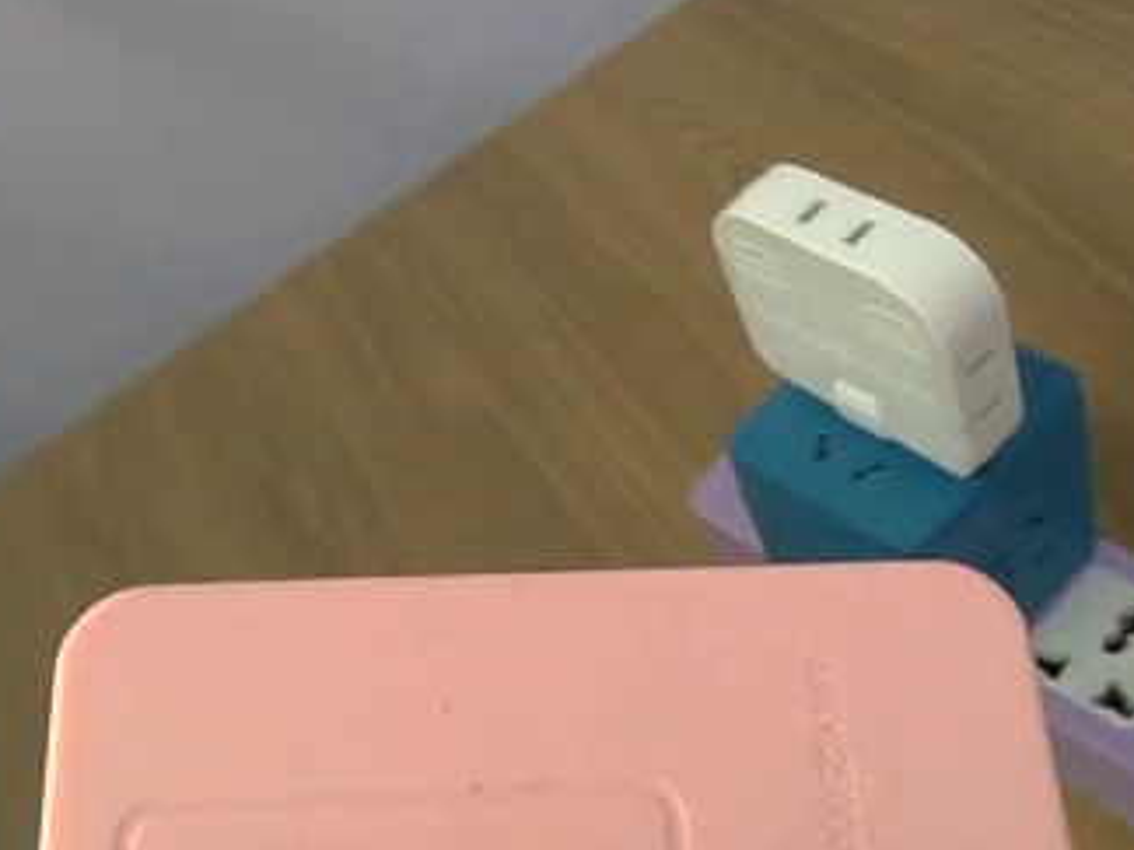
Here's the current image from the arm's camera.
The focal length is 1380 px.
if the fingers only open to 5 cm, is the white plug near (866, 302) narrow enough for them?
no

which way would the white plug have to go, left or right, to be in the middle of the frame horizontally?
left

